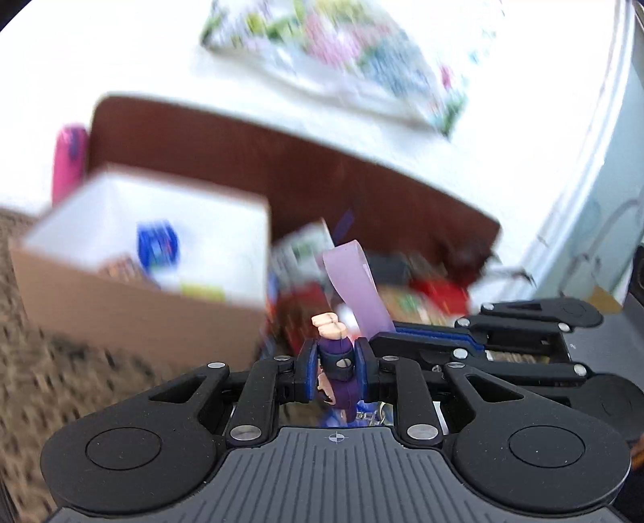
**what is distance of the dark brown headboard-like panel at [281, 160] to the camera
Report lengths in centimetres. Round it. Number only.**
46

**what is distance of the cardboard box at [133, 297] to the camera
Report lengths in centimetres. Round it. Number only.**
23

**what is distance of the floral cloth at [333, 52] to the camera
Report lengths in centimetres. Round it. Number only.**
36

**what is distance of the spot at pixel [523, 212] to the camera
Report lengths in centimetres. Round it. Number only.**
66

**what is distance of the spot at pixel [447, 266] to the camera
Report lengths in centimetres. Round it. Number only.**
61

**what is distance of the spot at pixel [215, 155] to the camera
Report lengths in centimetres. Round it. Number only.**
43

